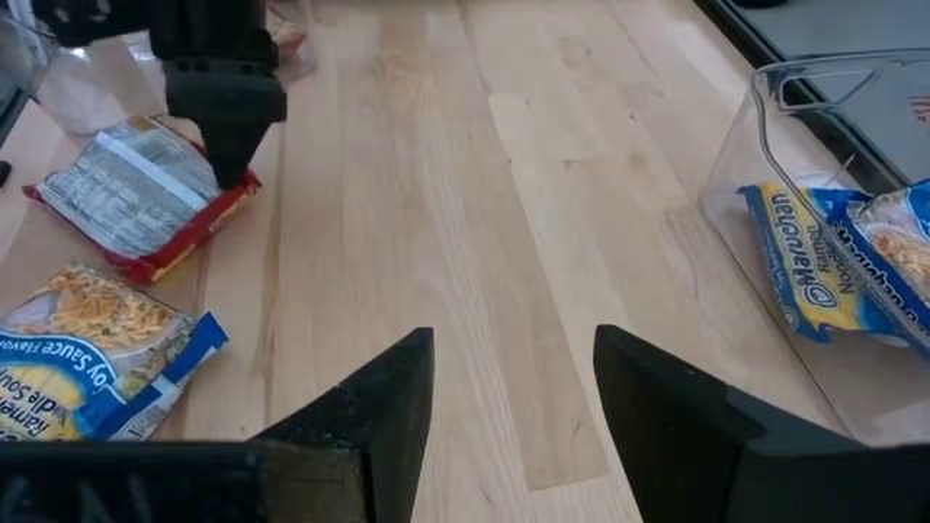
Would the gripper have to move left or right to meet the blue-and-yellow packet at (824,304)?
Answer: right
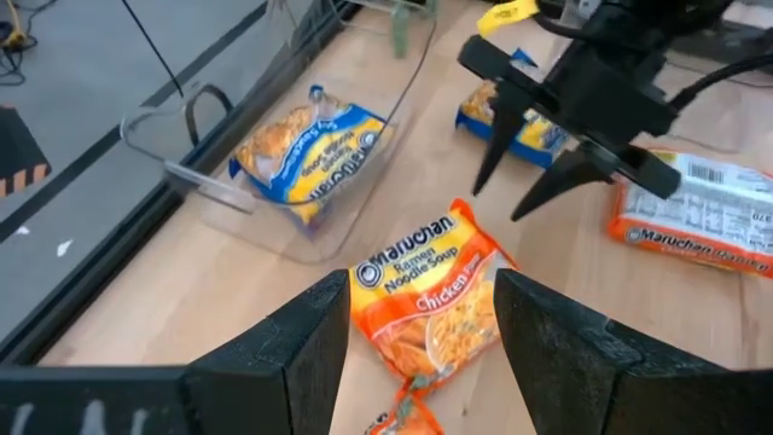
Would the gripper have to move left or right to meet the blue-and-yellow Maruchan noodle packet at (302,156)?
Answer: left
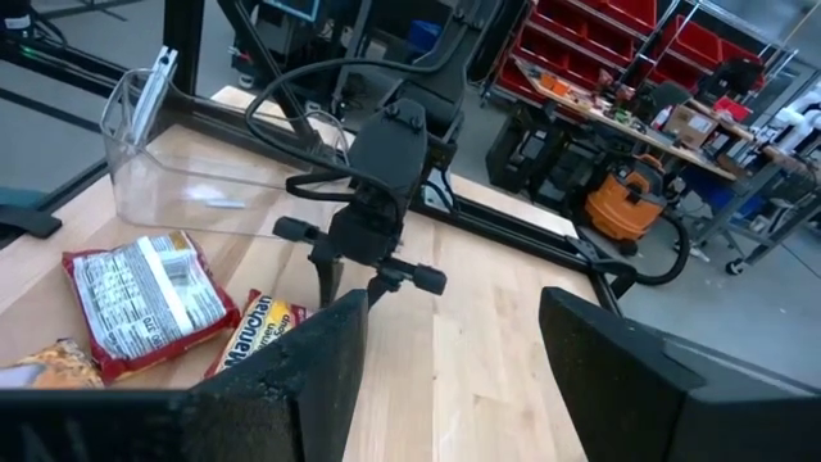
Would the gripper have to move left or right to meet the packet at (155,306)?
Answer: left
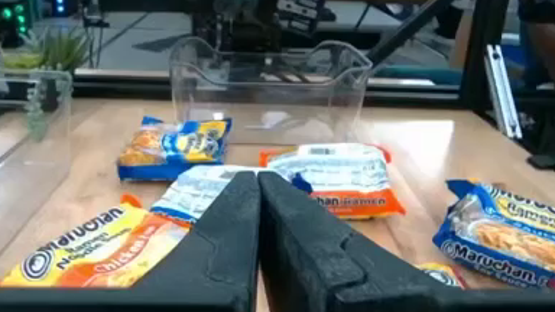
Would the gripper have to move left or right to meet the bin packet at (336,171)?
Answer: right
